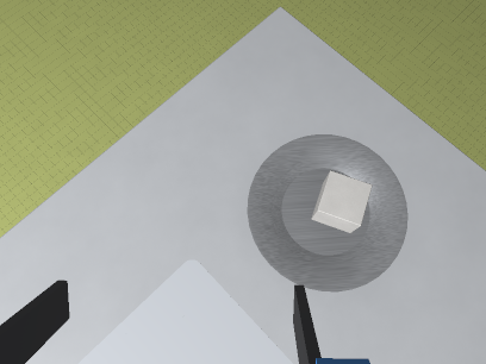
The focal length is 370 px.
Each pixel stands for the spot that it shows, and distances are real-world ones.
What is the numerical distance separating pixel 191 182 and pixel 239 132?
8.2cm

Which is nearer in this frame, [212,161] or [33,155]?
[212,161]

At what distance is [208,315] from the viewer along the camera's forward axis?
0.386 meters

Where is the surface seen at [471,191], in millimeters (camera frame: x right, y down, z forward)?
(265, 12, 415)

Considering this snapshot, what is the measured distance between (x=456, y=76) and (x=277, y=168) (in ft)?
3.676

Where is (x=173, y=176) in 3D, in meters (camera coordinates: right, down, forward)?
(-0.078, -0.006, 0.432)

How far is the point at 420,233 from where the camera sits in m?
0.403

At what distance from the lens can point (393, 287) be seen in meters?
0.387

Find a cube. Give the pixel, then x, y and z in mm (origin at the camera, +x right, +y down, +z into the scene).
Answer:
(342, 202), at (100, 21, 366)

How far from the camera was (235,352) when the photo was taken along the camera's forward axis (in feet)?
1.230

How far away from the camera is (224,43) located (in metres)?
1.292

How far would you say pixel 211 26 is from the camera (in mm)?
1314

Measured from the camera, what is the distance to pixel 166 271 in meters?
0.401

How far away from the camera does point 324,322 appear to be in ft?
1.246

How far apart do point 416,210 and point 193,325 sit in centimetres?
27.2

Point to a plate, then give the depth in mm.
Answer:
(317, 243), 400 mm

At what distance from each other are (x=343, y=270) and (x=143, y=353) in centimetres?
21.7
